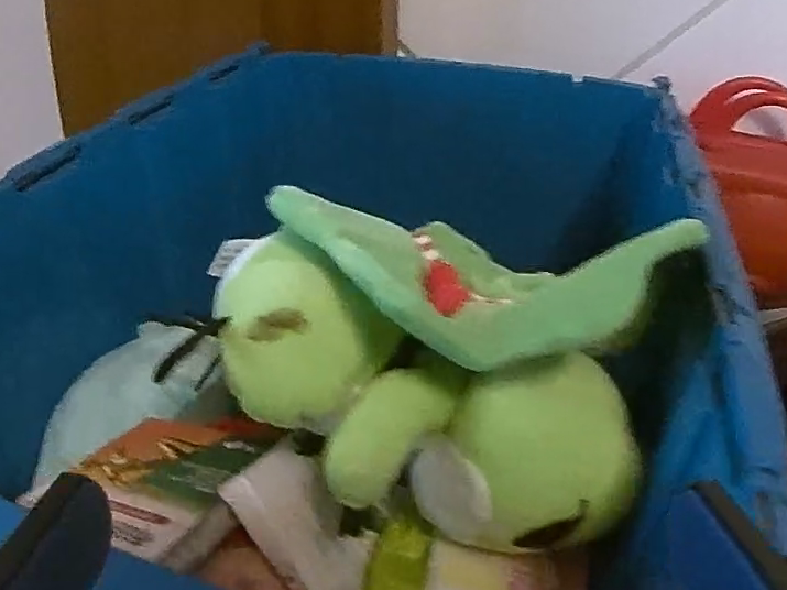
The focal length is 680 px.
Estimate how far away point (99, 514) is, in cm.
9.9
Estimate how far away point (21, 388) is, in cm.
36.8
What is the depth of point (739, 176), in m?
0.598
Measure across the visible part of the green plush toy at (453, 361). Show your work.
Physical size ~ 12.9 cm
Opposite edges: (440, 529), (463, 237)
Size in pixels = sqrt((463 - 440)**2 + (529 - 237)**2) = 293 px
